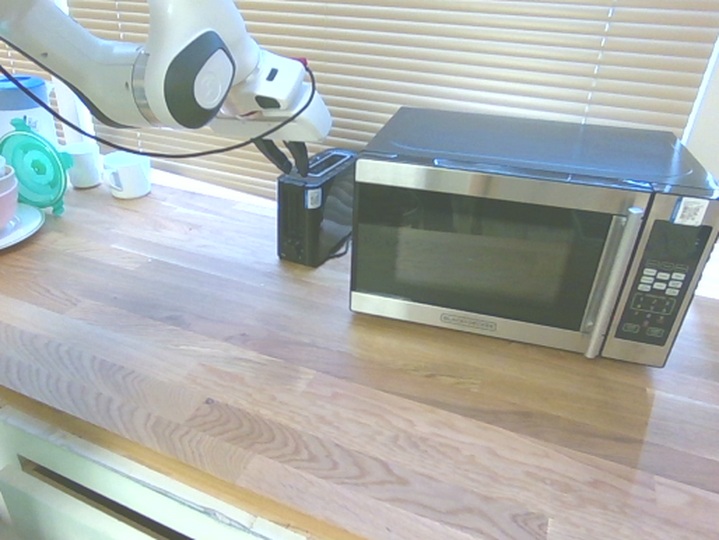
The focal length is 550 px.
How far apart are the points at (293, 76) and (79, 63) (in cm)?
24.3
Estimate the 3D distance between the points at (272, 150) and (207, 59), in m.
0.25
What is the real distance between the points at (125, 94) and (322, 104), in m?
0.24
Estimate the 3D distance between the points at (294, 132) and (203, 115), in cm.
16.9
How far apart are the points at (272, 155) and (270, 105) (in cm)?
15.9
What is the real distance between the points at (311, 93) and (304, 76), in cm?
2.3
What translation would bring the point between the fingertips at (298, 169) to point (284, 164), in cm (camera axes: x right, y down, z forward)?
-2.2, -0.7, -0.7
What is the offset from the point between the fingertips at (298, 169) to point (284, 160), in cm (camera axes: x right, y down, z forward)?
-2.2, -1.4, -0.9
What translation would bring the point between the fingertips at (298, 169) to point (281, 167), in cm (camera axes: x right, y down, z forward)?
-2.6, -0.2, -1.2
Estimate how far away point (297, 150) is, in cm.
80.3
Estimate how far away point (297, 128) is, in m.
0.74
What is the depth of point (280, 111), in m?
0.70
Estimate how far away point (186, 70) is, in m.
0.58
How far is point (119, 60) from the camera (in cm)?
60.8
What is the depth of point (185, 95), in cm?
58.3
